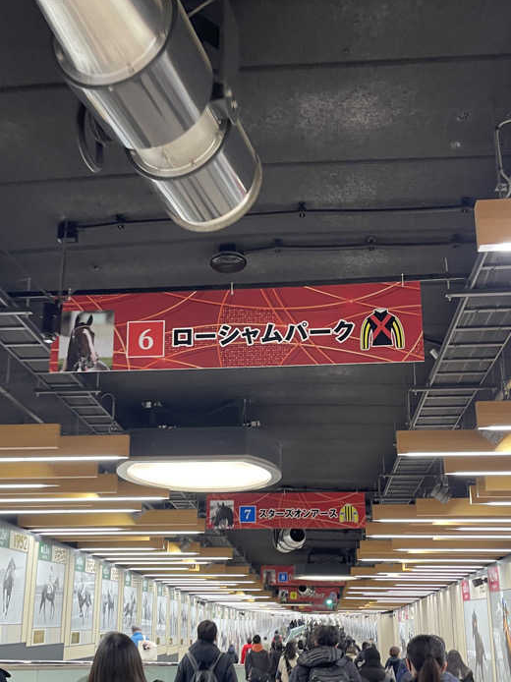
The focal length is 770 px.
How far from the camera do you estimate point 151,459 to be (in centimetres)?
794

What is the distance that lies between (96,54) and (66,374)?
5840mm

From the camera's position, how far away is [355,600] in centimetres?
3250

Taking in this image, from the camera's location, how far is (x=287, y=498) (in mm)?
12474

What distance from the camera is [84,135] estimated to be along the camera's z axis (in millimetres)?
3424

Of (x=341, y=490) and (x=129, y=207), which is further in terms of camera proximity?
(x=341, y=490)

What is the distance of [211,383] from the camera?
9.06m

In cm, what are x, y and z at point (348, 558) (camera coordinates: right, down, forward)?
(293, 685, 2392)

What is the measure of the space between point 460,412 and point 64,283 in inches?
172

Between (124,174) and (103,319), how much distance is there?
1034 millimetres

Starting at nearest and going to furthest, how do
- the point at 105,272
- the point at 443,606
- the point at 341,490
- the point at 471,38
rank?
the point at 471,38, the point at 105,272, the point at 341,490, the point at 443,606

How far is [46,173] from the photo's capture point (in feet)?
17.4

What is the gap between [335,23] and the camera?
4042mm

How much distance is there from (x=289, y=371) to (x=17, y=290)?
125 inches

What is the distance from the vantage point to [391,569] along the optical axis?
19998 mm

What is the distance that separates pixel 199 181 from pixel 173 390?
20.7 feet

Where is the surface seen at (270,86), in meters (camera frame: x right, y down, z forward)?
(0.08, -1.40, 4.46)

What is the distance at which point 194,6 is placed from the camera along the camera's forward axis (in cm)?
378

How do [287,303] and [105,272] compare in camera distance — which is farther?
[105,272]

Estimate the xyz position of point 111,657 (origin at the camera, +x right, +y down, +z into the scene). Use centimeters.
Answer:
(-55, 120, 283)

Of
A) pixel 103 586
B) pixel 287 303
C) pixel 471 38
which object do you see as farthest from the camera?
pixel 103 586

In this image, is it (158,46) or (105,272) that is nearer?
(158,46)

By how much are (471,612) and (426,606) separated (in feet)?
27.2
